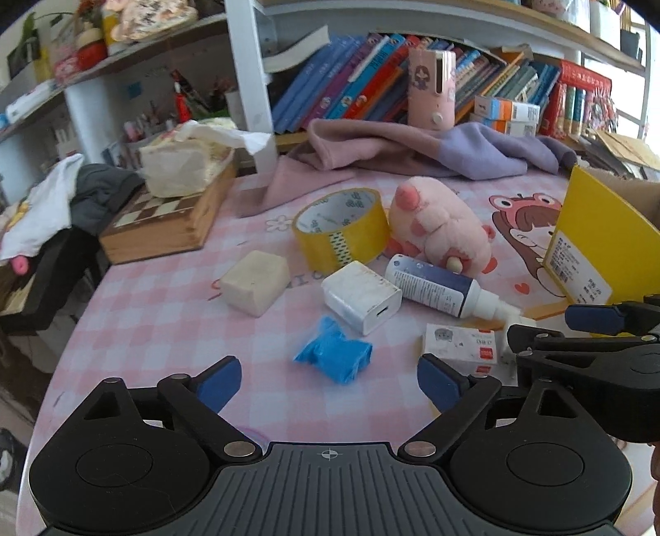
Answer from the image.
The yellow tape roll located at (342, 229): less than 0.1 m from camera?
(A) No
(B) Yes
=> (A)
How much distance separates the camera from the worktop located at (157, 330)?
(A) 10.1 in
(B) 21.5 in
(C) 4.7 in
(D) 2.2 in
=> (A)
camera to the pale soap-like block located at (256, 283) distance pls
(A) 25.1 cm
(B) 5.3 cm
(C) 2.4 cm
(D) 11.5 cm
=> (A)
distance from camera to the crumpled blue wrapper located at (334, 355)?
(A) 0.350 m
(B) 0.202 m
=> (B)
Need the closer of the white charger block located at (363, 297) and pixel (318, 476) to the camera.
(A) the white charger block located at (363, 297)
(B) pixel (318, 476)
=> (B)
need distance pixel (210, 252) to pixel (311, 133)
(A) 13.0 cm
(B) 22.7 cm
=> (B)
